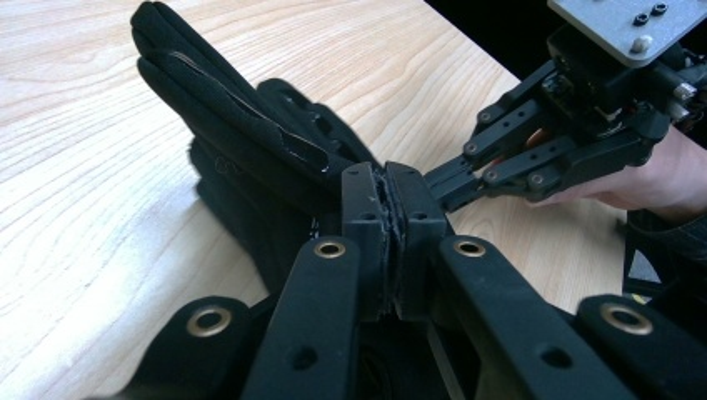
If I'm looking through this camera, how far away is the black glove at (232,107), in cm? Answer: About 10.9 cm.
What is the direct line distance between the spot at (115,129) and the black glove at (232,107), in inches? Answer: About 4.2 in.
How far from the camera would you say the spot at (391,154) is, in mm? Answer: About 249 mm.
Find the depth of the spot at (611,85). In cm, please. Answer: About 15.9 cm.
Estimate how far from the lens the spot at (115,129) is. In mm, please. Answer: About 178 mm.
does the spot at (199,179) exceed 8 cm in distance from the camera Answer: Yes.
